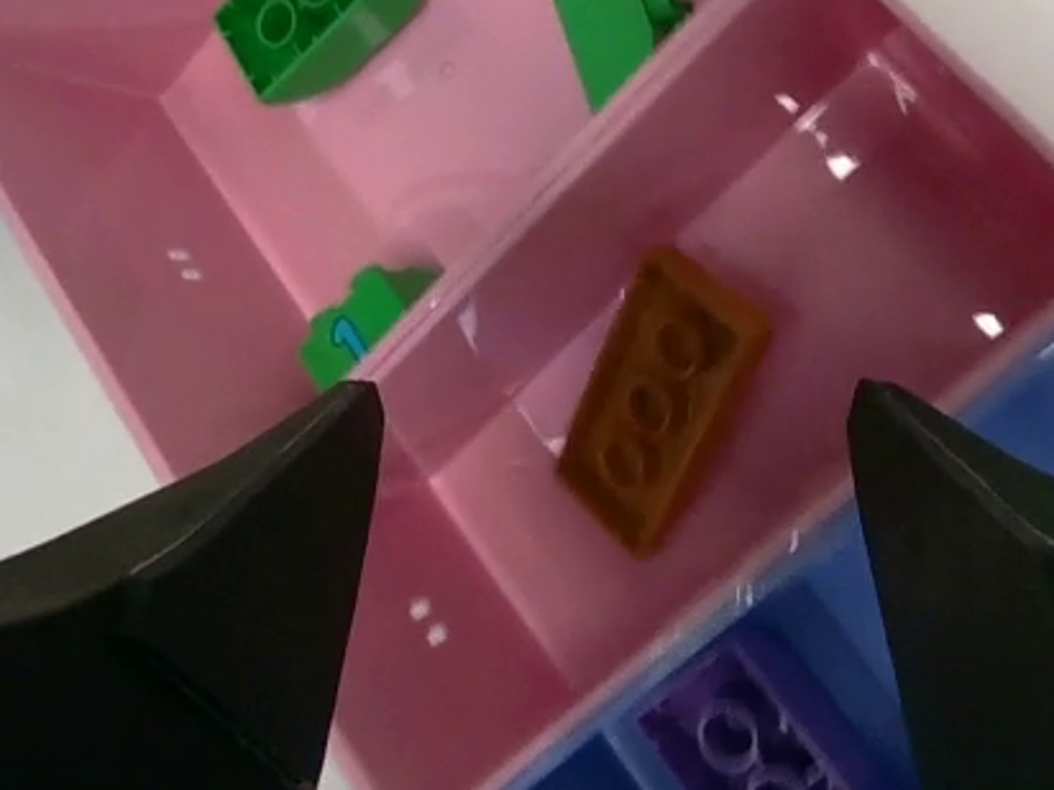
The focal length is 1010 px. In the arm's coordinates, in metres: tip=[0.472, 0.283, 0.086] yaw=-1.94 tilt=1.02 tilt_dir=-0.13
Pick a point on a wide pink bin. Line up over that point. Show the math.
Wide pink bin: pixel (799, 144)
Going straight down, the gripper lands at: (760, 396)
Gap right in the image ≈ 0.012 m
Gap up in the image ≈ 0.058 m
Image right, in the arm's axes = (cos(yaw), sin(yaw)) = (cos(-1.94), sin(-1.94)) = (-0.361, -0.933)
Image up, in the arm's axes = (-sin(yaw), cos(yaw)) = (0.933, -0.361)
Move = gap right × image right + gap up × image up = 0.012 × (-0.361, -0.933) + 0.058 × (0.933, -0.361) = (0.050, -0.032) m
Goal = tip + move = (0.472, 0.283) + (0.050, -0.032) = (0.522, 0.251) m
Length of the move = √(0.050² + (-0.032)²) = 0.059 m
Already lined up (within 0.02 m)? 0.059 ≥ 0.02, so no
